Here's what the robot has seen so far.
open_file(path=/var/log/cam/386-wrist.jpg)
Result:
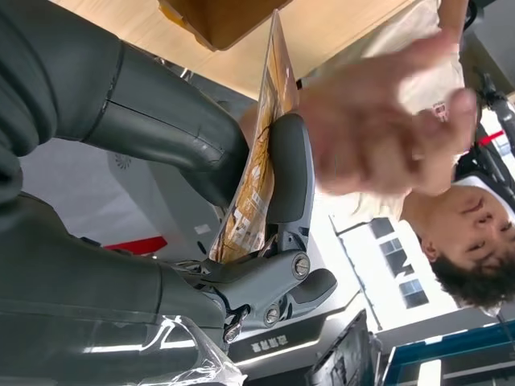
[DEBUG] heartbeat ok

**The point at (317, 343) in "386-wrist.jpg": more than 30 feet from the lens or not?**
Nope.

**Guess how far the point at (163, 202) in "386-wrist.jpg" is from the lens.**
~3.8 feet.

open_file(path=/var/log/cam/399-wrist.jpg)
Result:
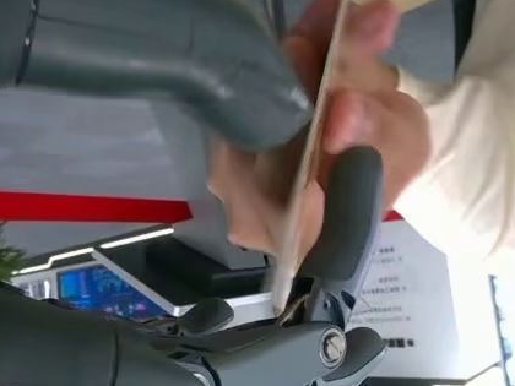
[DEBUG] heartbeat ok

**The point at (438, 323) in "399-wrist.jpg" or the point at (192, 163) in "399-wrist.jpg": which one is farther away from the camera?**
The point at (438, 323) in "399-wrist.jpg".

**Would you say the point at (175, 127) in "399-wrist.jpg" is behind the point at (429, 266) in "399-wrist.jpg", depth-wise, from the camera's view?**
Nope.

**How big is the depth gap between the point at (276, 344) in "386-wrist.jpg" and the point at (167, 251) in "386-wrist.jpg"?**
~13.9 feet.

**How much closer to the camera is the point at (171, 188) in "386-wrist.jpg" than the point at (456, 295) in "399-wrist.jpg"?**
12.8 feet.

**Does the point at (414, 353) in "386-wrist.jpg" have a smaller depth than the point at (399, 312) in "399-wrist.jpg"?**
Yep.

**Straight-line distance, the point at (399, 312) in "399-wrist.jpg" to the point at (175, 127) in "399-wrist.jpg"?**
~15.3 feet.

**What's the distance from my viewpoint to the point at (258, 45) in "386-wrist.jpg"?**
~1.7 feet.

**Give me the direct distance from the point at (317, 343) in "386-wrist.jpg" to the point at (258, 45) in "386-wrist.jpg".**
~17.6 feet.

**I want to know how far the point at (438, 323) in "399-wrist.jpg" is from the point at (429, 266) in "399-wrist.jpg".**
~1.9 feet.

